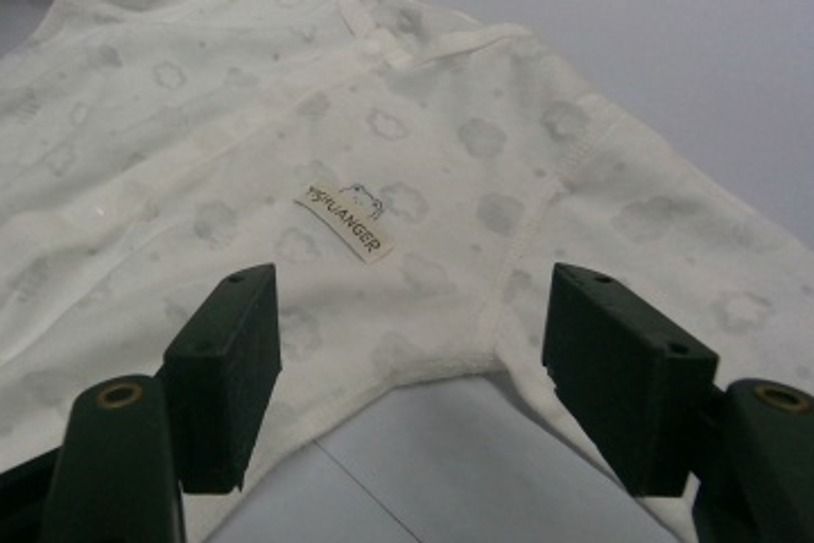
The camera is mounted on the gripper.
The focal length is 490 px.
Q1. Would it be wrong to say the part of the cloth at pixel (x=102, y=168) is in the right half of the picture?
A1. yes

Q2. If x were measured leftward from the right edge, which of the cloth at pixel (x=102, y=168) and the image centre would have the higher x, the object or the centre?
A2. the object

